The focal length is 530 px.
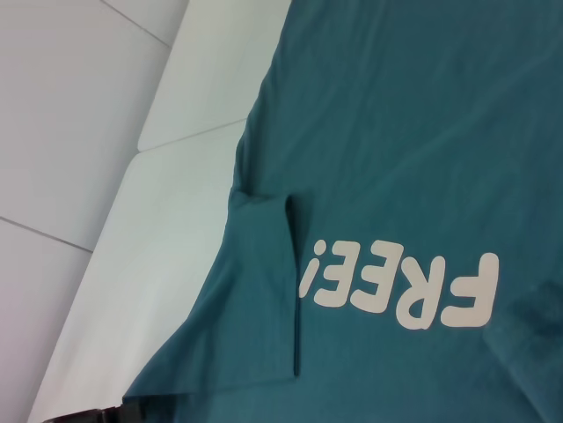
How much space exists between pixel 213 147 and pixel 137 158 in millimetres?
241

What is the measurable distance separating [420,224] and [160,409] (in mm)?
311

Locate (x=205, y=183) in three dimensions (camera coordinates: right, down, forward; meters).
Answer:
(-0.100, -0.037, 0.659)

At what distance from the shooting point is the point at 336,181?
0.468m

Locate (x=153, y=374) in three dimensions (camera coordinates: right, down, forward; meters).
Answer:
(-0.127, 0.154, 0.512)

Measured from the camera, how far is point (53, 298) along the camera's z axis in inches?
33.17

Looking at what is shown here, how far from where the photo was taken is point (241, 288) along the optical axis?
0.507m

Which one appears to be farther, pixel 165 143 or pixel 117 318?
pixel 165 143

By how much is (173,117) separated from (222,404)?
0.489 meters

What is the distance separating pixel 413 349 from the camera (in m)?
0.345

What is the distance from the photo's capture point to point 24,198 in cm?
81.0

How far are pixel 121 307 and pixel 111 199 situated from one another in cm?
25.4

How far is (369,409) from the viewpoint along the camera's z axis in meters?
0.353

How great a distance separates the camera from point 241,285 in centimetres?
50.8

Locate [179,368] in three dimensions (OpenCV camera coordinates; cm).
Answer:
(-10.1, 14.7, 50.8)

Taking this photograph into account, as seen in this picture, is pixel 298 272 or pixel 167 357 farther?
pixel 167 357

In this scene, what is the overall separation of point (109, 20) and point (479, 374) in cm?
81.6

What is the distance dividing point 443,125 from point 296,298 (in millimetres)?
181

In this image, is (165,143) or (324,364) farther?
(165,143)

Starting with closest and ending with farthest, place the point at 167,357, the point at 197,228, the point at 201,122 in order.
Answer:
the point at 167,357, the point at 197,228, the point at 201,122

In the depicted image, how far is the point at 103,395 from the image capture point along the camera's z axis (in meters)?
0.642

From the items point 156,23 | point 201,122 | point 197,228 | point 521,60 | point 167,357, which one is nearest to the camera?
point 521,60

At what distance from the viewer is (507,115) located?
14.27 inches
